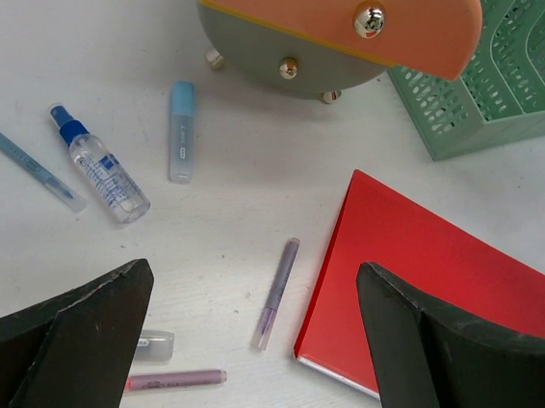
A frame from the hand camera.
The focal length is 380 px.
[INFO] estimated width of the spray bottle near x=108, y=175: 0.031m.
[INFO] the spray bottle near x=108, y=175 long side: 0.133m.
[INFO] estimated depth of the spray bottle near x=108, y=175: 0.342m.
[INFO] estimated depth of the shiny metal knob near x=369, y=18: 0.250m.
